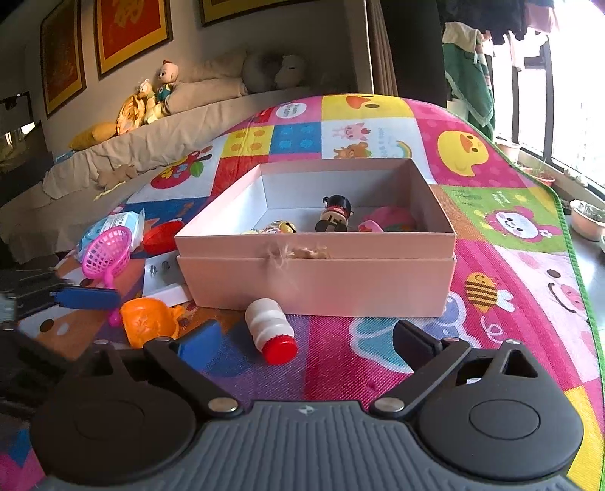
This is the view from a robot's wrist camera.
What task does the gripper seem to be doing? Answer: It seems to be tidying up small toys by putting them in a box, or taking them out of it.
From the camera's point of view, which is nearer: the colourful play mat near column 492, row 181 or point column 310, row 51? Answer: The colourful play mat near column 492, row 181.
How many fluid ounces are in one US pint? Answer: There are 16 US fluid ounces in one US pint.
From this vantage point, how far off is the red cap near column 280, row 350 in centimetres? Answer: Roughly 16.0 centimetres.
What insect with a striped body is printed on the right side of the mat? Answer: A yellow-and-brown striped bee is printed there.
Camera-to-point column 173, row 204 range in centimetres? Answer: Roughly 46.2 centimetres.
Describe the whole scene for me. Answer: An open pale box with a few small toys in it sits on a bright patchwork mat printed with cartoon pictures, with more small items lying beside it. A dark gripper reaches in from the bottom of the view. Behind are a covered sofa with cushions and stuffed toys, framed pictures on the wall, and a bright window on the right.
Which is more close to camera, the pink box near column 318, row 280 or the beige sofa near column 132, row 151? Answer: The pink box.
